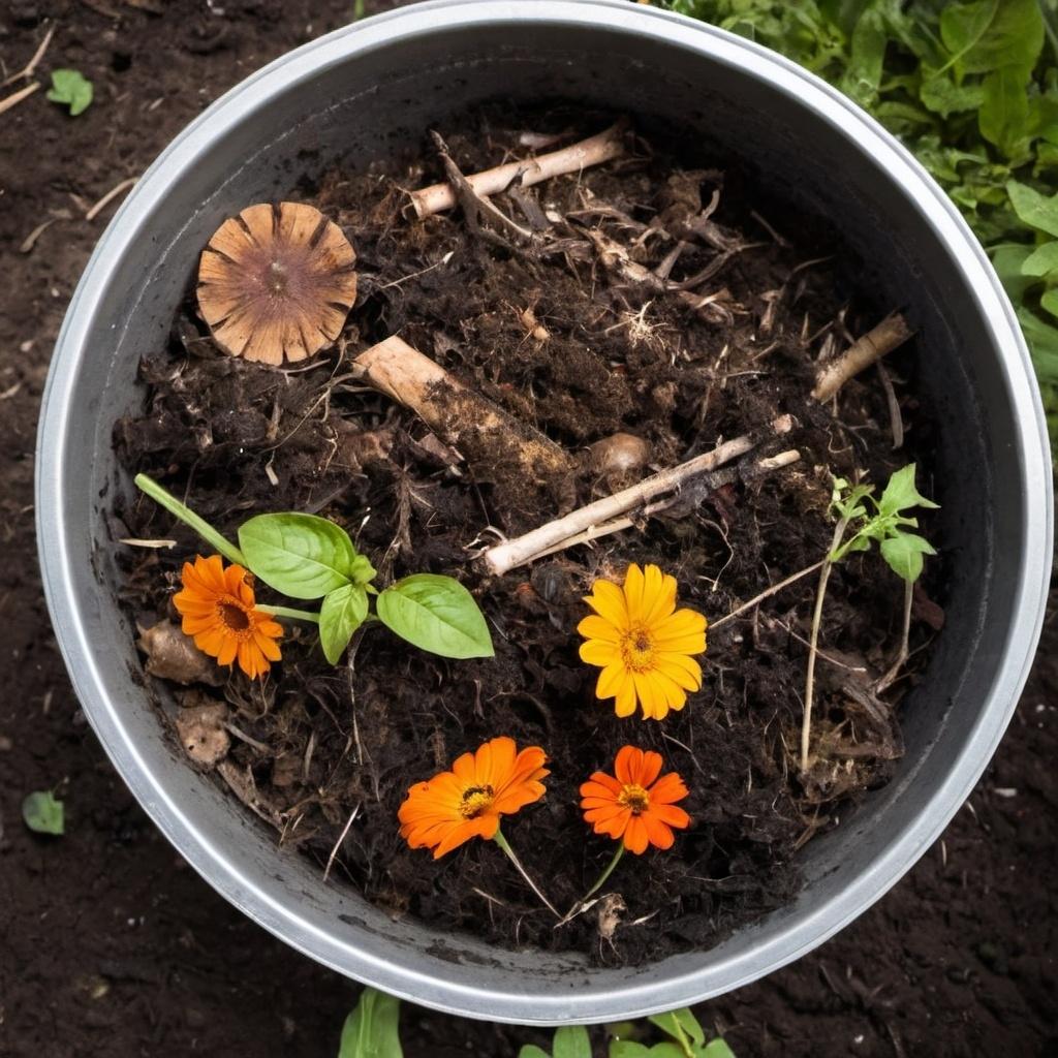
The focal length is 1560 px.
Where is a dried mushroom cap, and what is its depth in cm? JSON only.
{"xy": [276, 282], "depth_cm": 56.1}
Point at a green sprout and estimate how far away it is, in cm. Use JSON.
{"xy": [342, 582], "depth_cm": 52.7}
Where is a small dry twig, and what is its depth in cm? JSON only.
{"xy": [526, 170], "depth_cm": 59.1}
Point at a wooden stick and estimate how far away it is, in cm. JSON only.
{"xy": [621, 501], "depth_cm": 55.3}
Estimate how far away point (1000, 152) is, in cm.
65.9
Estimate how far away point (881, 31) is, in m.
0.64
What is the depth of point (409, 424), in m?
0.56
